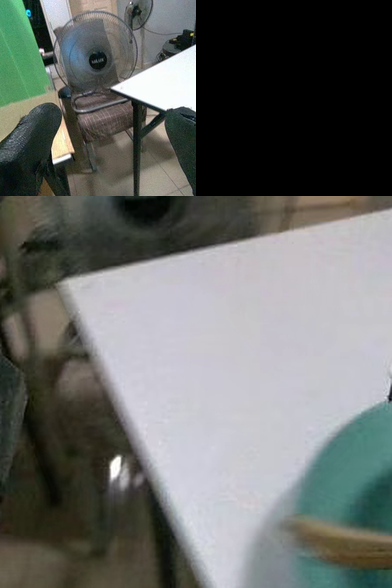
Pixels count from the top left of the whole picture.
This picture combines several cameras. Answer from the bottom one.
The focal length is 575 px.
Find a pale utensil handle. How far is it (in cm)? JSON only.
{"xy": [361, 542], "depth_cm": 22.0}
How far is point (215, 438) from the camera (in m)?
0.336
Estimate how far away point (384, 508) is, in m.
0.243
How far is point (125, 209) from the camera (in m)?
0.870
